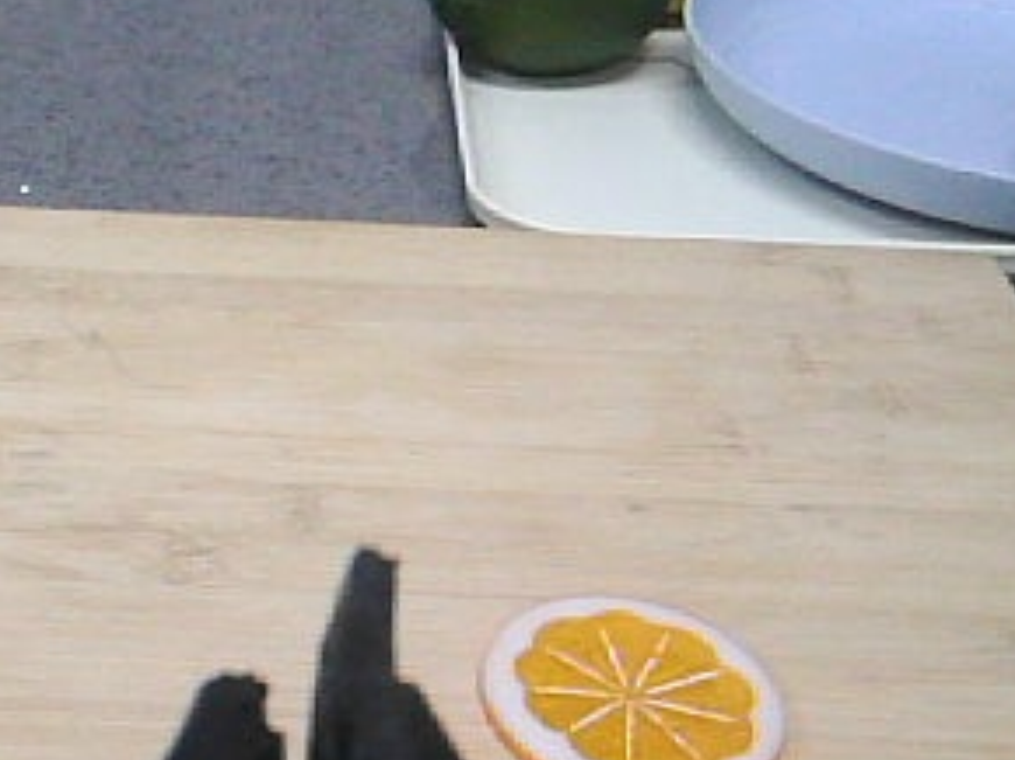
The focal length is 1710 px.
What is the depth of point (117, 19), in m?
0.658
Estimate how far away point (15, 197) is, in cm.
53.3
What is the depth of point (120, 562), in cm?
36.4
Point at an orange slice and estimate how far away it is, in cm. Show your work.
Pixel: (617, 698)
Edges: (489, 658), (777, 754)
Size in pixels = sqrt((777 - 489)^2 + (754 - 658)^2) = 304 px
Physical size: about 5.7 cm
Depth = focal length * physical size / size in pixels = 1710 * 5.7 / 304 = 32.1 cm
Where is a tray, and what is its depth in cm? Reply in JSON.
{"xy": [624, 155], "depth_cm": 57.6}
